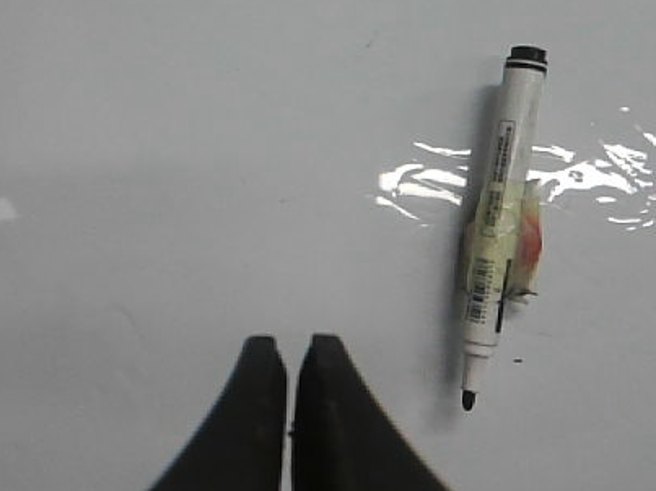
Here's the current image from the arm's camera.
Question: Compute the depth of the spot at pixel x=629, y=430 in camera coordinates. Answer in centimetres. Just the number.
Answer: 33.2

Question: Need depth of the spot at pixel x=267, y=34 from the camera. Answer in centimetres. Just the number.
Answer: 31.5

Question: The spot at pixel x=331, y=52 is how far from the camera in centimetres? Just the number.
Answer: 31.6

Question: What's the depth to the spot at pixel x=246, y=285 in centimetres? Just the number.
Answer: 32.1

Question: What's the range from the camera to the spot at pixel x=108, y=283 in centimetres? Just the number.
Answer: 31.9

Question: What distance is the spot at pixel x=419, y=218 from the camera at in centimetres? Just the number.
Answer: 32.0

